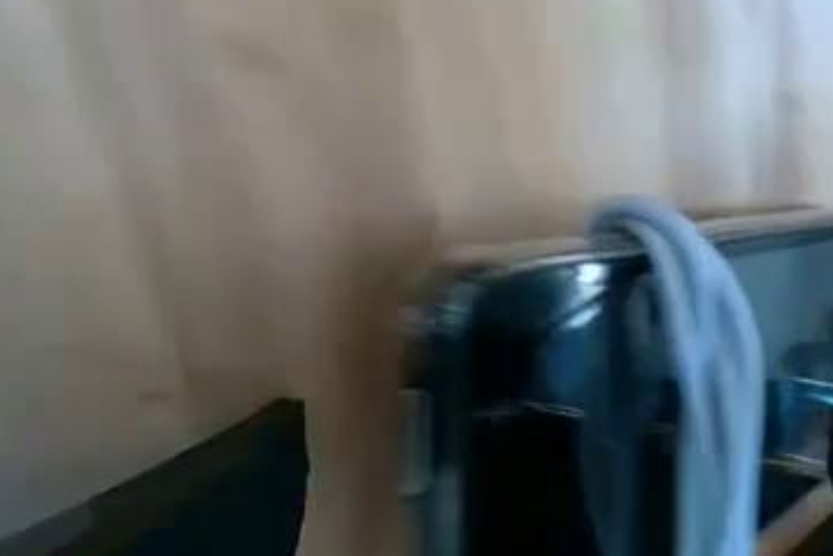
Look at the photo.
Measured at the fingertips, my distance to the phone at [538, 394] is 13 mm.
